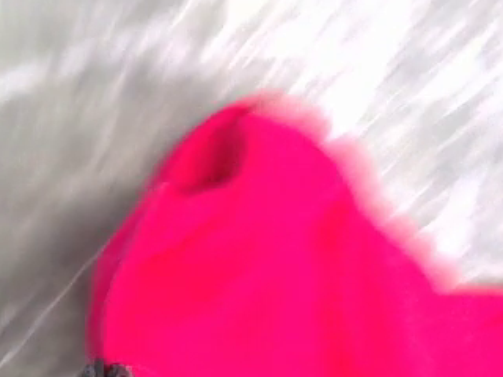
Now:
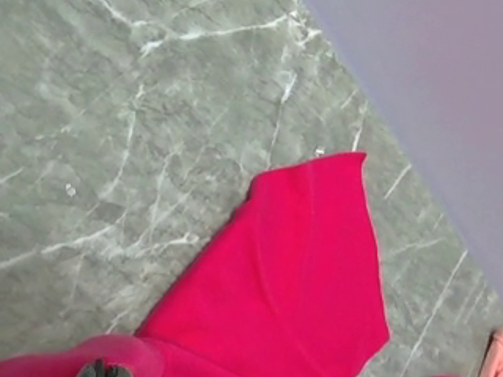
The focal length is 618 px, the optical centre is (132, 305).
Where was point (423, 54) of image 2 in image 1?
out of view
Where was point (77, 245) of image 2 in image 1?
[116, 52]
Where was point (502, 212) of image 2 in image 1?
out of view
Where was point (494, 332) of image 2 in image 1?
out of view
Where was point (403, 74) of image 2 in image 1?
out of view
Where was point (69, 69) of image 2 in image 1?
out of view
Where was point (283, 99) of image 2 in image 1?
out of view
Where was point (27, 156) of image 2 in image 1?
out of view
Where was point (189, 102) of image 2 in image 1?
out of view
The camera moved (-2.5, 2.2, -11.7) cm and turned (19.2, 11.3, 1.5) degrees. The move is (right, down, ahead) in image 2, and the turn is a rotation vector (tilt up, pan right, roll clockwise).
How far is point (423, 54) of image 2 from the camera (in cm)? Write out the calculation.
Match in image 1: out of view, so can't triangulate
Estimated depth ~ 50.5 cm
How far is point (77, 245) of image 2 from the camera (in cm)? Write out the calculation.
Match in image 1: (116, 52)
Lens distortion: small
Without the rotation = (116, 52) rotated by (-19.2, -11.3, -1.5) degrees = (-7, 271)
Shift in x = -7 - 77 = -84 px
Pixels from centre = -7 - 132 = -139 px
Depth = (focal length * move right - pixels from centre * move ahead) / shift = (618 * (-2.5) - (-139) * (-11.7)) / (-84) = (-1545 - 1626.3) / (-84) = -3171.3 / (-84) = 37.8 cm
